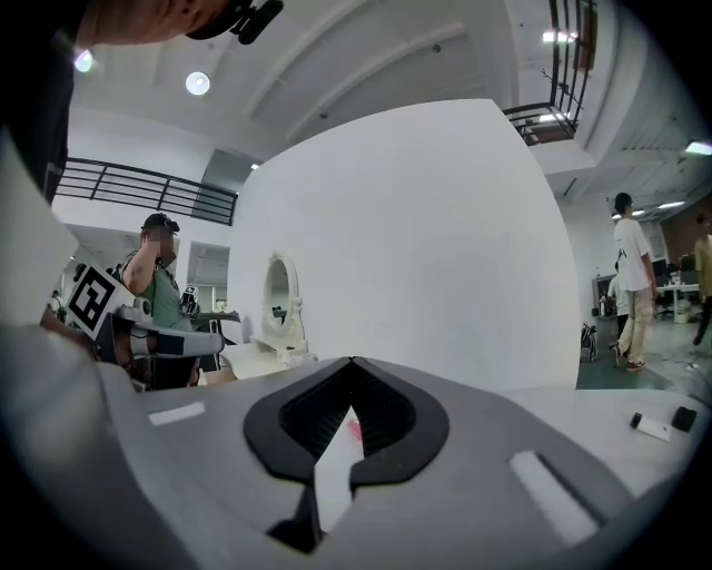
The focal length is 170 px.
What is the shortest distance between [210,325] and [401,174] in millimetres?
1997

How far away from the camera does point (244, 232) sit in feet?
7.268

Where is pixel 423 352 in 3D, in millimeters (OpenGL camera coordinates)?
(264, -283, -609)

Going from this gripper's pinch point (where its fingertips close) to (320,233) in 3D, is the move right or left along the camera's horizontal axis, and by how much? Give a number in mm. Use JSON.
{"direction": "left", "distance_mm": 220}

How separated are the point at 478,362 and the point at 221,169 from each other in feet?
17.833

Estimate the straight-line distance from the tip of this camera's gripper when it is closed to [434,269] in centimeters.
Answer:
59.7

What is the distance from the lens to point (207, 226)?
8.362 feet

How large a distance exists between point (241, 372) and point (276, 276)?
859 millimetres

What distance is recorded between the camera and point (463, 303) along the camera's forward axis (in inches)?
21.08

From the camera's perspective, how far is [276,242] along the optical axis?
1.446 metres

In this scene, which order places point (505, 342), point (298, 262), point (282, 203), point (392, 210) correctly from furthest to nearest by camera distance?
point (282, 203) > point (298, 262) > point (392, 210) > point (505, 342)

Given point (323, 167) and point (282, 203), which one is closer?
point (323, 167)

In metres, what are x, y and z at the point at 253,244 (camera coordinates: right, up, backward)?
(-1.277, 0.449, -1.872)

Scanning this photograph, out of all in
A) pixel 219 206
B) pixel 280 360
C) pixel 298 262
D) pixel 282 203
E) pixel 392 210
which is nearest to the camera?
pixel 392 210

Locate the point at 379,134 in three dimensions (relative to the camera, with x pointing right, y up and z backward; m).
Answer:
(0.140, 0.869, -0.808)

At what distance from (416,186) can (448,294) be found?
0.484 metres

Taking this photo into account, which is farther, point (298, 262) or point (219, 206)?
point (219, 206)

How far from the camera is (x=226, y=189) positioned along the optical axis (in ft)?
9.772

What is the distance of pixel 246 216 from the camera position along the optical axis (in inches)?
87.84

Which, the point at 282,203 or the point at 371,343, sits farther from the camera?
the point at 282,203

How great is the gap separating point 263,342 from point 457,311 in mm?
1323

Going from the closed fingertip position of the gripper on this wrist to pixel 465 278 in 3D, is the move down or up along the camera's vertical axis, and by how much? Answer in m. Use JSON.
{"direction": "up", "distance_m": 0.059}

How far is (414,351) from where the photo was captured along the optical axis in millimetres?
631

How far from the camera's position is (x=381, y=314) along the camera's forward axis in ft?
2.432

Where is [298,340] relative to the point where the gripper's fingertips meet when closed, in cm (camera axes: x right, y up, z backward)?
(-37.9, -34.5, -95.4)

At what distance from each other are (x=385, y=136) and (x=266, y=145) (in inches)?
191.09

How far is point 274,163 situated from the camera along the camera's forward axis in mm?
1812
